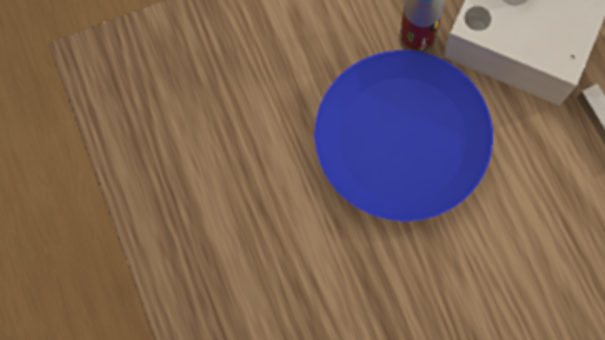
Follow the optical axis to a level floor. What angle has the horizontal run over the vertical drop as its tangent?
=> 16°
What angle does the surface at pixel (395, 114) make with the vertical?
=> 90°
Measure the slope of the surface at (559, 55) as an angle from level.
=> 0°
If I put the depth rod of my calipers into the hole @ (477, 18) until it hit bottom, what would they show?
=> 33mm
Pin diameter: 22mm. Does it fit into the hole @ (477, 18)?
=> Yes
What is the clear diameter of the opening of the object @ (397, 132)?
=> 235mm
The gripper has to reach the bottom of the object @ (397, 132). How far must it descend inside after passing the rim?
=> 20mm
